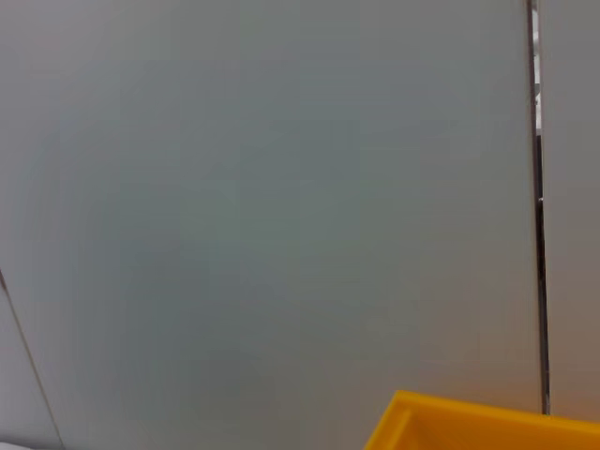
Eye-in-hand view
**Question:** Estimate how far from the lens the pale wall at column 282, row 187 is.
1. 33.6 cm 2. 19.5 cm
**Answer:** 1

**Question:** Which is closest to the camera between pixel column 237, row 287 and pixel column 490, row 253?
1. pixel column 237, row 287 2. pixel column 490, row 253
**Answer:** 2

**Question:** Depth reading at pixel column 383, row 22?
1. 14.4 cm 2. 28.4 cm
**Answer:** 2

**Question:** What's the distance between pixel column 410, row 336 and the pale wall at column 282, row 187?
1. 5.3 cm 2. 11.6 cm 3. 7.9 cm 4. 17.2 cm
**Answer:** 2

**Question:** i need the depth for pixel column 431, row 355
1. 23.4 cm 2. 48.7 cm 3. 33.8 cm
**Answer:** 3

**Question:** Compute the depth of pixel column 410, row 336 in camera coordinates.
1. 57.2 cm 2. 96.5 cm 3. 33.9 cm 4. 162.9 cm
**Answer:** 3

